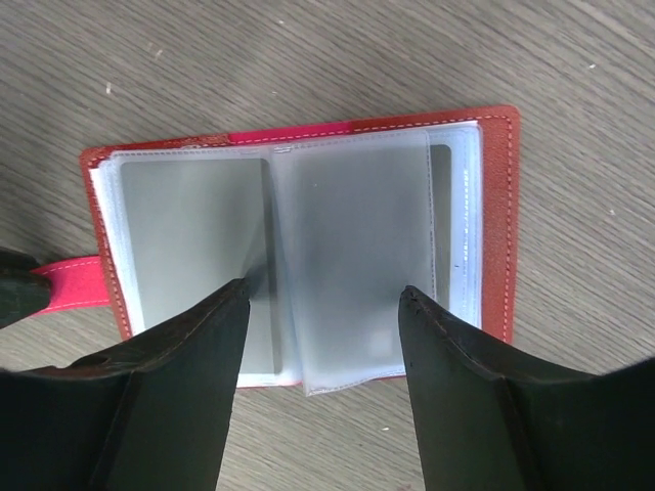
| Distance (point (415, 160), point (158, 303)) (inches) | 5 |
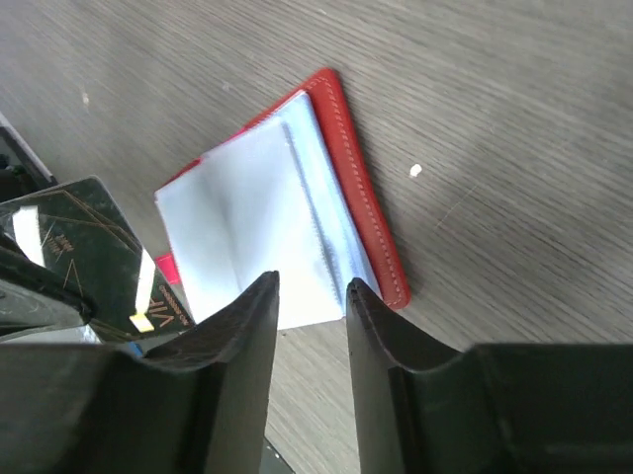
| Distance (point (144, 431), point (603, 89)) (inches) | 5 |
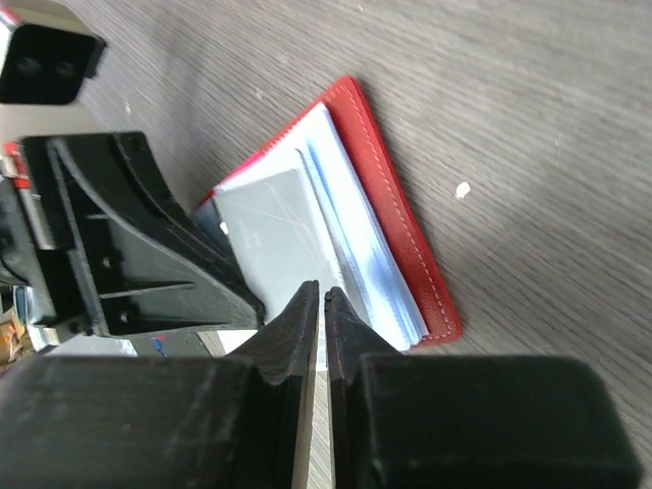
| Distance (point (621, 306), point (147, 220)) (inches) | 7 |
